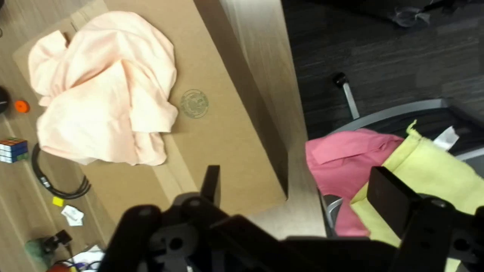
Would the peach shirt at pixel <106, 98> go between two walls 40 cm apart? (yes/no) yes
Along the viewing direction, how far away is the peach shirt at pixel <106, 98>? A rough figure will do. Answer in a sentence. It's 44 cm away.
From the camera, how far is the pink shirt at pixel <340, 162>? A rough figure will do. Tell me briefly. Approximately 42 cm.
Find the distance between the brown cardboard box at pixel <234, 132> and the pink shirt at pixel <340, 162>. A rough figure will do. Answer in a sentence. It's about 18 cm.
